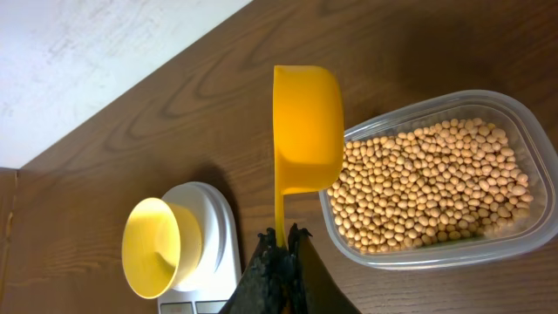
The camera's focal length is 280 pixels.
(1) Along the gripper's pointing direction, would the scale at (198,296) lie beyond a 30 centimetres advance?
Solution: no
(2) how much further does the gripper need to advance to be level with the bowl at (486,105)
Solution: 12.6 centimetres
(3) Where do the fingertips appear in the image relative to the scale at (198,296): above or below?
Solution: above
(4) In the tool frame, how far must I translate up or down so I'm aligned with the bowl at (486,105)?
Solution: up 2.1 centimetres
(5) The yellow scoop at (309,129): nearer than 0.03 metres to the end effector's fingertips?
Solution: no
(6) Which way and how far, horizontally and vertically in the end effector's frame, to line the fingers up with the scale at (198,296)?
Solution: left 10.3 centimetres / down 25.0 centimetres
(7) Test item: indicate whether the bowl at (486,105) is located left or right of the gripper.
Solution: right
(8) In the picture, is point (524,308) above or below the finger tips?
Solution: below
